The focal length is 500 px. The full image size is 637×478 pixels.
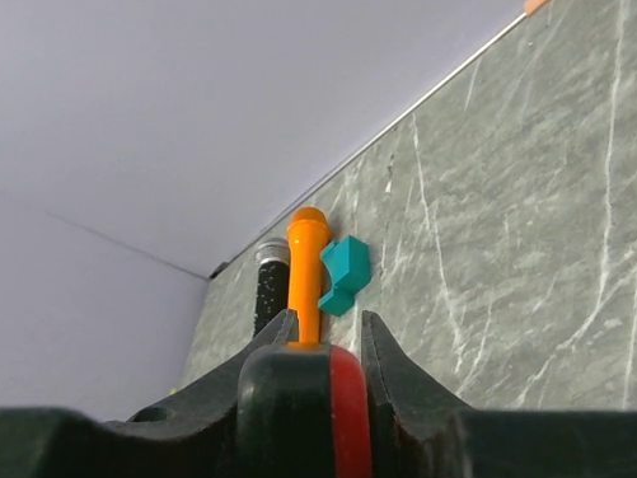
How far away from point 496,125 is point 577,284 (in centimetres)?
18.3

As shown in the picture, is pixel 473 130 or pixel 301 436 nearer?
pixel 301 436

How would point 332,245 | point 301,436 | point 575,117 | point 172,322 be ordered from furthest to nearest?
point 172,322 > point 332,245 > point 575,117 > point 301,436

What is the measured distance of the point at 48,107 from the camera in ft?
2.219

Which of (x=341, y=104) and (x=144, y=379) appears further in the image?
(x=144, y=379)

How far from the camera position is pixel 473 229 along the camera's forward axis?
1.253 ft

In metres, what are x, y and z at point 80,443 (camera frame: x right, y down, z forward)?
(-0.018, 0.016, 0.038)

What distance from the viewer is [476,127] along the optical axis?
0.441 m

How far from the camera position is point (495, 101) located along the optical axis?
0.435m

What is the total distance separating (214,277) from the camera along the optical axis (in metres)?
0.977

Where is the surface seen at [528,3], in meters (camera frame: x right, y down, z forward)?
(0.197, -0.222, 0.465)

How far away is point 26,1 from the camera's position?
1.822ft

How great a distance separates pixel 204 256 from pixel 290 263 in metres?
0.415

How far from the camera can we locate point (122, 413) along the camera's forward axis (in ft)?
2.594

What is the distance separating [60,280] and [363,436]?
86.3 centimetres

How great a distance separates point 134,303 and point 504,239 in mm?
708

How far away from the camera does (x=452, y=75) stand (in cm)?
52.2

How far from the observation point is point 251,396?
0.075 meters

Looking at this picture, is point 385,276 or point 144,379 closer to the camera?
point 385,276

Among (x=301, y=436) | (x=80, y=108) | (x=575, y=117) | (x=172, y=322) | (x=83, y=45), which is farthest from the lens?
(x=172, y=322)

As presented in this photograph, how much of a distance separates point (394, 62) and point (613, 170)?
316mm

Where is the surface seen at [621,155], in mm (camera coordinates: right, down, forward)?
(186, -51, 296)

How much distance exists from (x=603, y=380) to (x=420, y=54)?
0.407 meters
